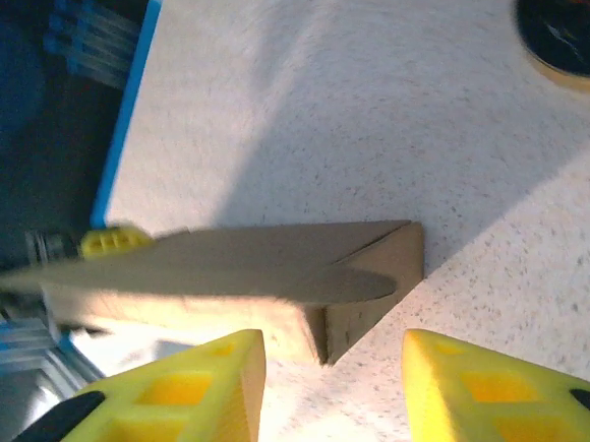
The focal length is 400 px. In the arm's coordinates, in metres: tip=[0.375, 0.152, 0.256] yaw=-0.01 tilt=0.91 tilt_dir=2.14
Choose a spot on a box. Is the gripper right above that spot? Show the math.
Box: pixel (315, 285)
Where the gripper would land: (530, 319)
Error right in the image ≈ -0.060 m
Error up in the image ≈ 0.020 m
Image right, in the arm's axes = (cos(yaw), sin(yaw)) = (cos(-0.01), sin(-0.01)) = (1.000, -0.010)
Image up, in the arm's axes = (-sin(yaw), cos(yaw)) = (0.010, 1.000)
Move = error right * image right + error up * image up = -0.060 * (1.000, -0.010) + 0.020 * (0.010, 1.000) = (-0.060, 0.021) m
Goal = tip + move = (0.375, 0.152) + (-0.060, 0.021) = (0.315, 0.173) m
Distance to move = sqrt((-0.060)^2 + 0.021^2) = 0.064 m
Lined up (within 0.02 m)? 0.064 >= 0.02, so no
